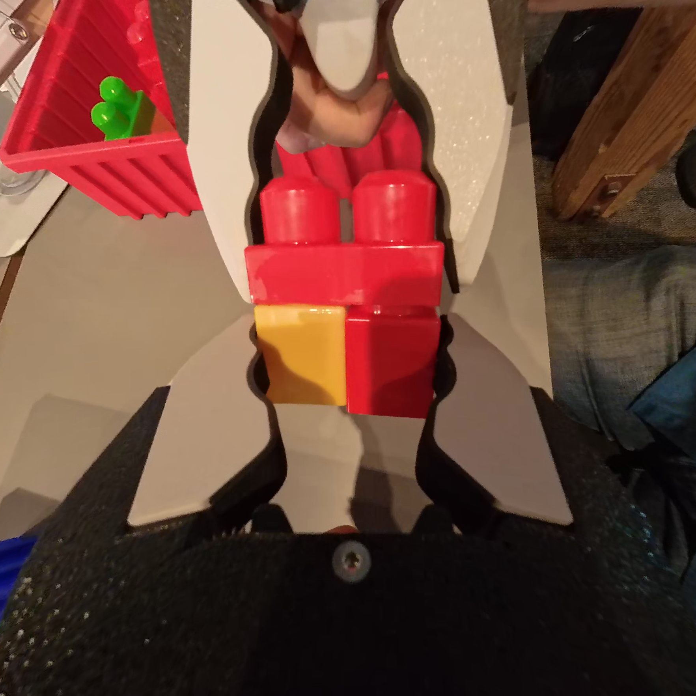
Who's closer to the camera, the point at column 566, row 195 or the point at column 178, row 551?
The point at column 178, row 551

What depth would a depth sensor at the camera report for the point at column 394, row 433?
0.258 meters

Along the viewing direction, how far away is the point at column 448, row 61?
0.087 meters

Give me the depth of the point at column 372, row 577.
0.048 meters

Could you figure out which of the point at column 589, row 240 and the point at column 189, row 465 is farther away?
The point at column 589, row 240

